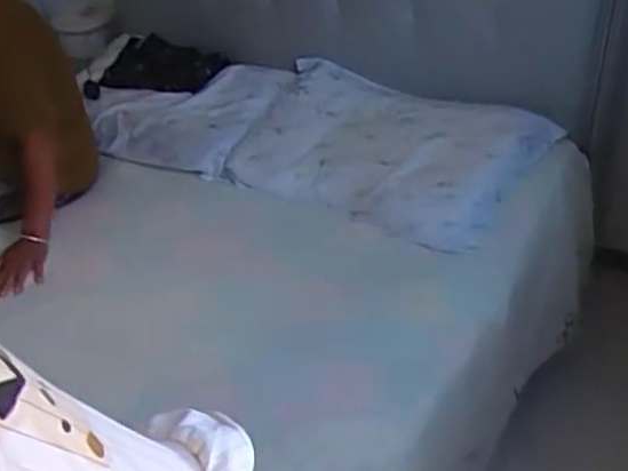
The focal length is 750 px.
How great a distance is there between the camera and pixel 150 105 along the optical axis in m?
1.713

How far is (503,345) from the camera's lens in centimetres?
135.2

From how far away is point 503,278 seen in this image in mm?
1272

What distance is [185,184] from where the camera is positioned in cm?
161.6

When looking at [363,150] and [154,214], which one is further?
[154,214]

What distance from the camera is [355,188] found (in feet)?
4.799

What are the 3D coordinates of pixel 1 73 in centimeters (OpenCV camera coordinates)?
(-58.0, -30.1, 140.8)

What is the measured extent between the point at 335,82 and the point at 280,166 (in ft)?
0.781

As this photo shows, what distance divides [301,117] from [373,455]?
0.798m

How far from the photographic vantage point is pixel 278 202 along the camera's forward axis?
1524mm

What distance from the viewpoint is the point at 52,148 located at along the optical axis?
4.708ft

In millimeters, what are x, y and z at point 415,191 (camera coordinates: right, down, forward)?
(189, -82, 1393)

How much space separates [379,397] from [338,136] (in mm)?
676

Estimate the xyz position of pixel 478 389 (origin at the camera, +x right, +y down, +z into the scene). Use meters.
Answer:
(0.284, 0.265, 1.293)

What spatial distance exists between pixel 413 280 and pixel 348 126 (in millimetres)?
385

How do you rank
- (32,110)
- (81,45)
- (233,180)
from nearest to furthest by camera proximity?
(32,110)
(233,180)
(81,45)

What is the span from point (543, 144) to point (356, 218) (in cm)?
39.6

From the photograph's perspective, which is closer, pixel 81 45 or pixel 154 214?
pixel 154 214

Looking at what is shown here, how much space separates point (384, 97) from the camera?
158.0 cm

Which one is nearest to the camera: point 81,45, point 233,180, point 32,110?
point 32,110

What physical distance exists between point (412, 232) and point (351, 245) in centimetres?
13.1

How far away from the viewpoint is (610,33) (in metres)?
1.525

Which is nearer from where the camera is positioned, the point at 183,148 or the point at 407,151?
the point at 407,151
